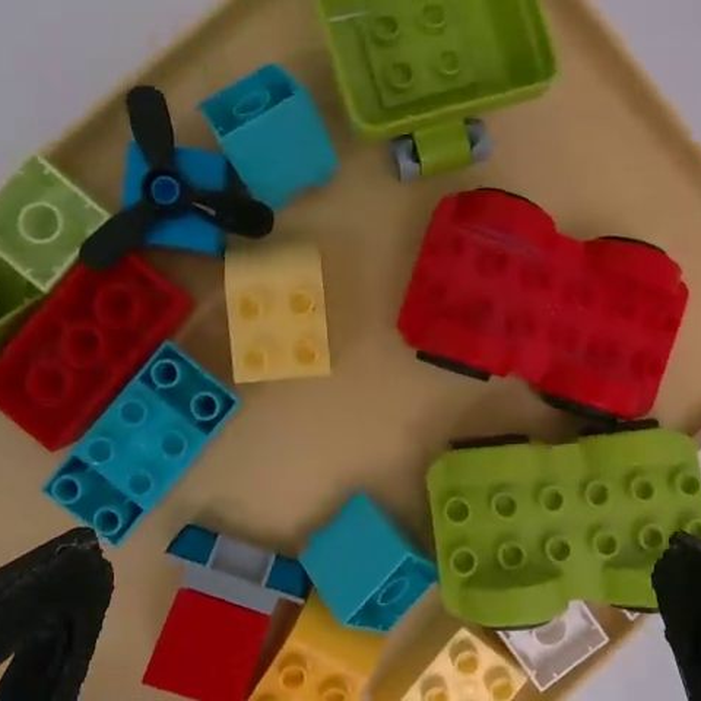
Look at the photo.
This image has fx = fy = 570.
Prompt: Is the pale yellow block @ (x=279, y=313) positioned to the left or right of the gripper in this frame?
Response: left

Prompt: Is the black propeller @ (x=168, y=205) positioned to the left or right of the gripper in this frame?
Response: left

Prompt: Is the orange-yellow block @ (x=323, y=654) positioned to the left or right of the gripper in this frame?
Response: left

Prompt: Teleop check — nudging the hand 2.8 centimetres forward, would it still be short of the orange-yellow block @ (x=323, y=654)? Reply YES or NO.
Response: YES

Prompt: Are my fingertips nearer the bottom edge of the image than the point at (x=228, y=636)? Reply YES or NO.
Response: NO

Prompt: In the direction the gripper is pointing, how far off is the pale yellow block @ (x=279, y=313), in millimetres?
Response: 104 millimetres

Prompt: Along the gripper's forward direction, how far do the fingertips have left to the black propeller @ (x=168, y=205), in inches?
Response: 4.4 inches

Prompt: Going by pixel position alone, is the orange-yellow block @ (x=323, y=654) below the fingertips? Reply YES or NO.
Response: YES

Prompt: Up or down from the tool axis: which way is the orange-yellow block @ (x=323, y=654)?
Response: down

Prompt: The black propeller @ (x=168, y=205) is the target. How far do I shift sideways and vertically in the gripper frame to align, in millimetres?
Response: 66 millimetres to the left; 37 millimetres up

